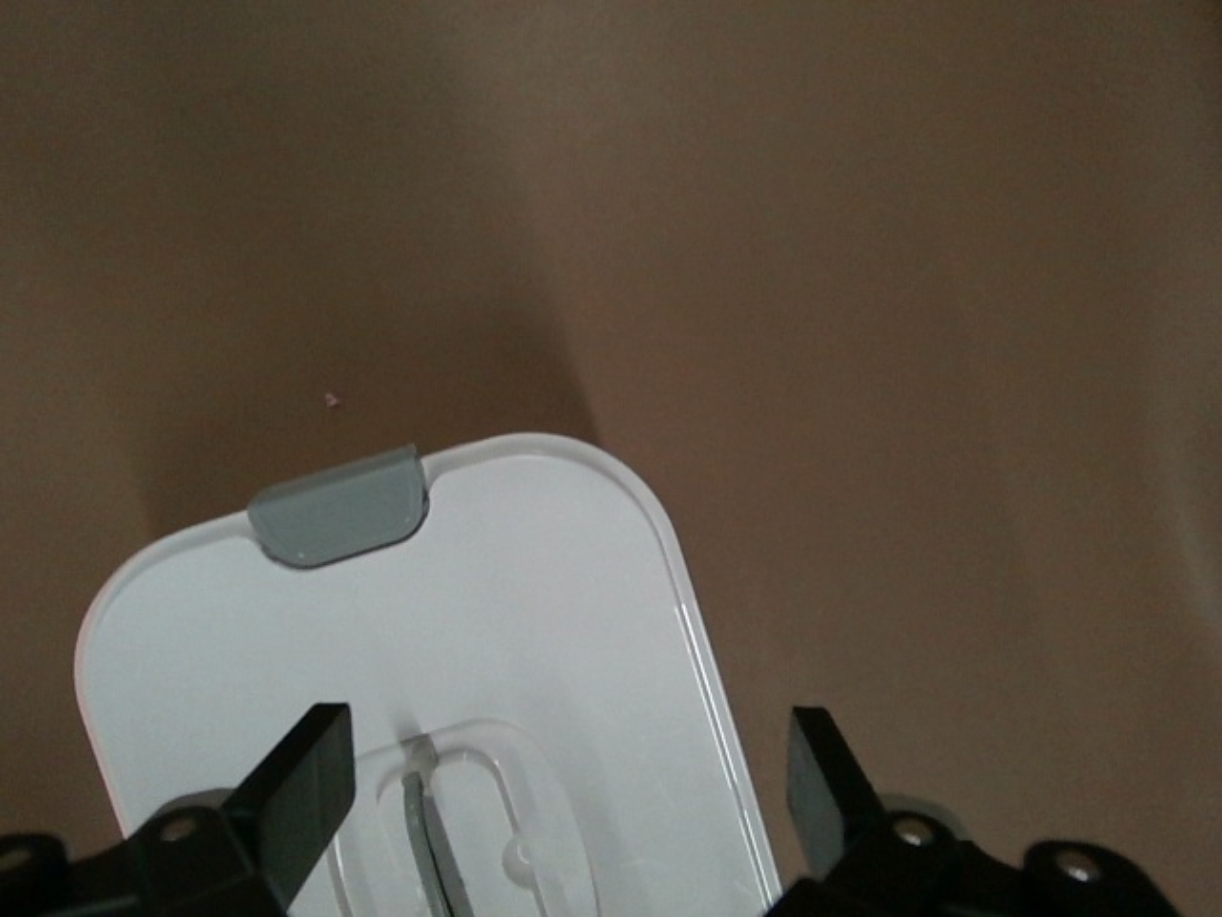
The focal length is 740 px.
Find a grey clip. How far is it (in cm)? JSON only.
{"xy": [367, 505], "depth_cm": 27.0}
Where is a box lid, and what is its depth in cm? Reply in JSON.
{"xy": [520, 660], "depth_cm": 28.3}
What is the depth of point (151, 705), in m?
0.278
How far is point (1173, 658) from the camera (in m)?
0.452
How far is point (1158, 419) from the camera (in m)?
0.444
